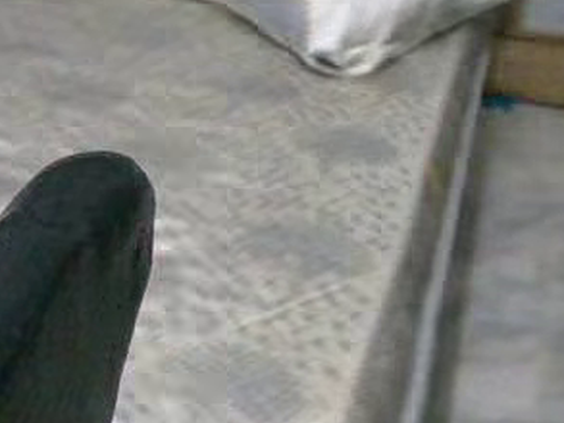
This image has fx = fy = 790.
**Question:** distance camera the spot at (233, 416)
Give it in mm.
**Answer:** ~523 mm

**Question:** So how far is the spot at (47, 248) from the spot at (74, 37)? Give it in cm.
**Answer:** ~89 cm

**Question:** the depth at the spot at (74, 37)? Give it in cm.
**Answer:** ~91 cm

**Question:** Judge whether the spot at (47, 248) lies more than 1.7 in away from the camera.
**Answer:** yes

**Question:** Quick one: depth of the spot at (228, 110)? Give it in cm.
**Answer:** ~81 cm

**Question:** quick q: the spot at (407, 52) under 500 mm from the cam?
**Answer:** no

